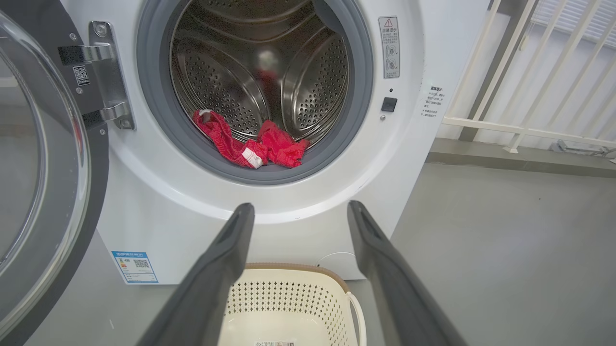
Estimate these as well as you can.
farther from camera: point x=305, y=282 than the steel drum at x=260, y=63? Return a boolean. false
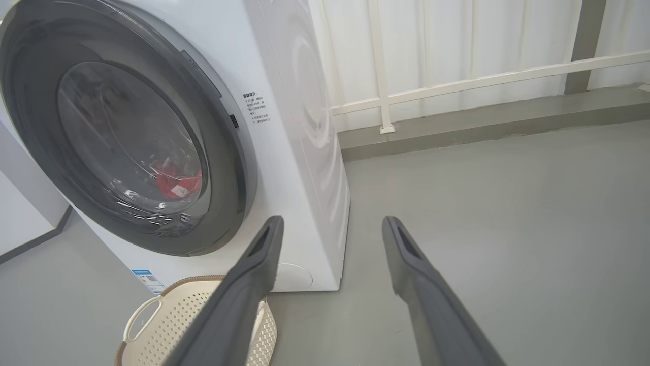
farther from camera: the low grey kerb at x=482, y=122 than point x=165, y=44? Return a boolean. true
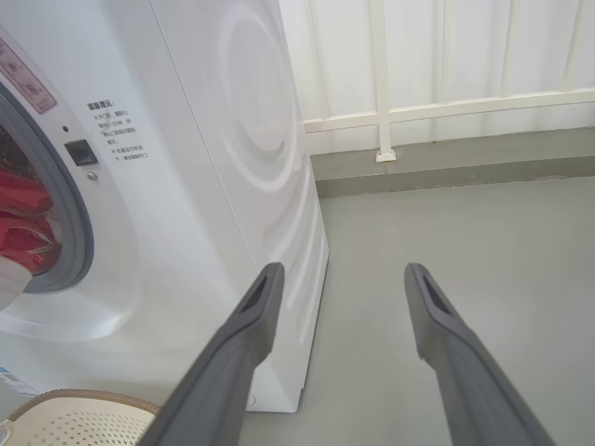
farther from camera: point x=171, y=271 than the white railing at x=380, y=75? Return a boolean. false
